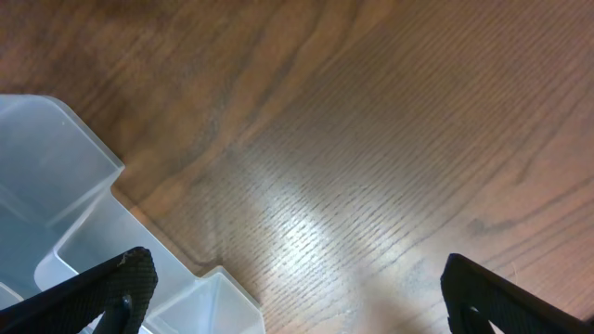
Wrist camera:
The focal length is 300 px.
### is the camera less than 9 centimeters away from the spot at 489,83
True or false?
False

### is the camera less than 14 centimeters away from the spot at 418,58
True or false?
False

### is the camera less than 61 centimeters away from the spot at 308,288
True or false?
True

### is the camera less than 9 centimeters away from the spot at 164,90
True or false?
False

